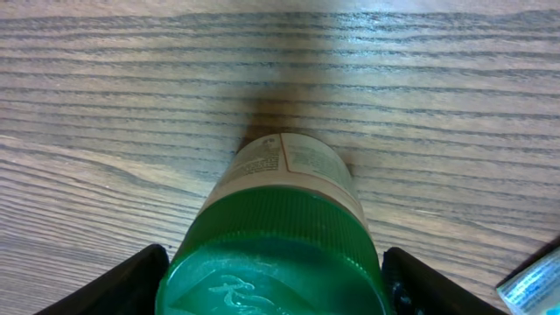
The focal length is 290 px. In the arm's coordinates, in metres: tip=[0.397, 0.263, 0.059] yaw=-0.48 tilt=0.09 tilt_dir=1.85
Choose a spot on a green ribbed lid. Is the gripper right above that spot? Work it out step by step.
Green ribbed lid: pixel (276, 262)
Where the gripper would land: (285, 179)
Offset right in the image ≈ 0.002 m
Offset up in the image ≈ 0.018 m (measured parallel to the ground, though from here the point appears below the landing spot)
Image right, in the arm's axes = (cos(yaw), sin(yaw)) = (cos(-0.48), sin(-0.48)) = (0.887, -0.462)
Image up, in the arm's axes = (-sin(yaw), cos(yaw)) = (0.462, 0.887)
Move = offset right × image right + offset up × image up = 0.002 × (0.887, -0.462) + 0.018 × (0.462, 0.887) = (0.010, 0.015) m
New position = tip + move = (0.397, 0.263) + (0.010, 0.015) = (0.407, 0.278) m
Length of the move = √(0.010² + 0.015²) = 0.018 m
Lined up (within 0.02 m)? 0.018 < 0.02, so yes
